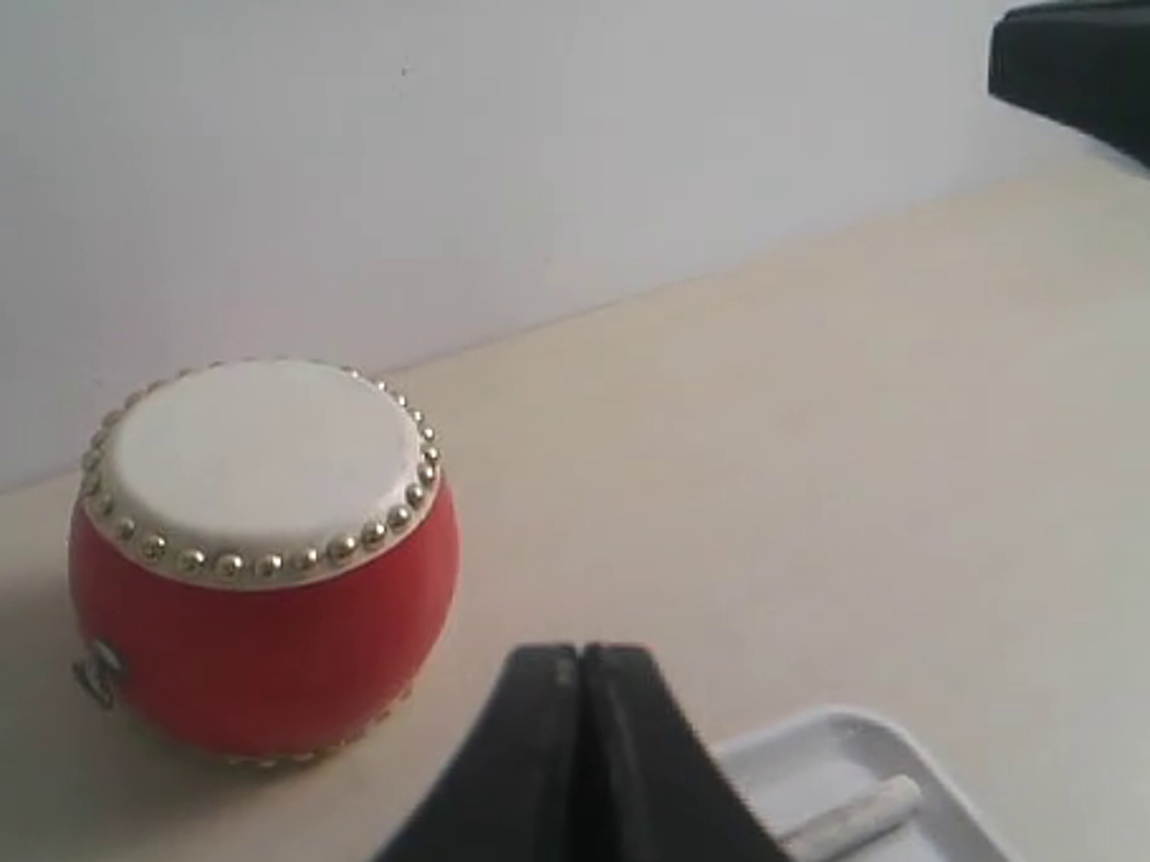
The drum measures 13.5 cm across.
